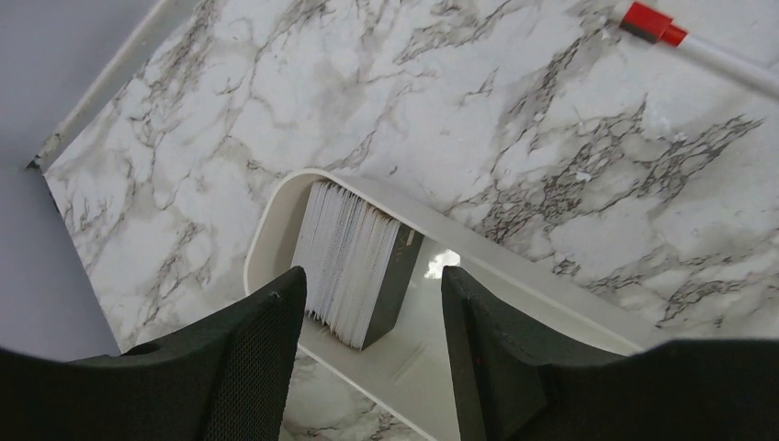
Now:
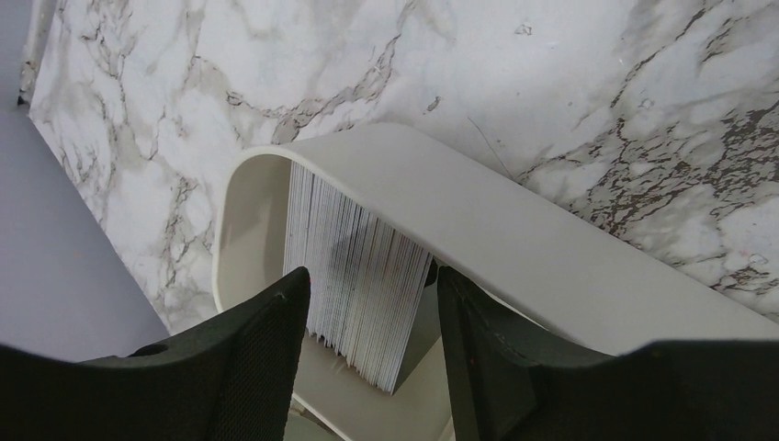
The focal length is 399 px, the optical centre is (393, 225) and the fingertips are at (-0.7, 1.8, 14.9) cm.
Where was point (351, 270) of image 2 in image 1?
[341, 255]
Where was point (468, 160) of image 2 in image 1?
[413, 200]
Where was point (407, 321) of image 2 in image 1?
[375, 291]
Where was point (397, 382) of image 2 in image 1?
[366, 341]
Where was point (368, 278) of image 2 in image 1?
[351, 259]
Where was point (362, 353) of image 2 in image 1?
[341, 321]
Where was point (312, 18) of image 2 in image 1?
[320, 118]
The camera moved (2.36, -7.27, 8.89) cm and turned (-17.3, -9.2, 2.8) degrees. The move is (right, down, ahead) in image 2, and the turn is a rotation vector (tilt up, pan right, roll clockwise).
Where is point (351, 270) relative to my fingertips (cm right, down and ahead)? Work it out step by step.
In image 1: (341, 255)
Lens distortion: small
Corrected for the turn = (341, 255) rotated by (17.3, 9.2, -2.8) degrees = (404, 134)
Parallax in y = 134 - 270 = -136 px
Pixels from centre = 134 - 225 = -91 px
Depth = (focal length · move down - pixels from centre · move ahead) / parallax = (399 · (-7.27) - (-91) · 8.89) / (-136) = (-2900.73 - (-808.99)) / (-136) = -2091.74 / (-136) = 15.4 cm
Right of the camera = (x - centre x) · depth / focal length = (351 - 393) · 15.4 / 399 = -1.6 cm
Down from the camera = (y - centre y) · depth / focal length = (270 - 225) · 15.4 / 399 = 1.7 cm
From the fingertips = (right, down, depth) - fingertips = (-1.6, 1.7, 15.4) - (-0.7, 1.8, 14.9) = (-0.9, -0.1, 0.5) cm
Between the fingers? yes
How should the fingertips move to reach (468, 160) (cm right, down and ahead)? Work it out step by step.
In image 1: (413, 200)
Lens distortion: small
Corrected for the turn = (413, 200) rotated by (17.3, 9.2, -2.8) degrees = (478, 68)
Parallax in y = 68 - 160 = -92 px
Pixels from centre = 68 - 225 = -157 px
Depth = (focal length · move down - pixels from centre · move ahead) / parallax = (399 · (-7.27) - (-157) · 8.89) / (-92) = (-2900.73 - (-1395.73)) / (-92) = -1505 / (-92) = 16.4 cm
Right of the camera = (x - centre x) · depth / focal length = (468 - 393) · 16.4 / 399 = 3.1 cm
Down from the camera = (y - centre y) · depth / focal length = (160 - 225) · 16.4 / 399 = -2.7 cm
From the fingertips = (right, down, depth) - fingertips = (3.1, -2.7, 16.4) - (-0.7, 1.8, 14.9) = (3.8, -4.5, 1.5) cm
Between the fingers? no
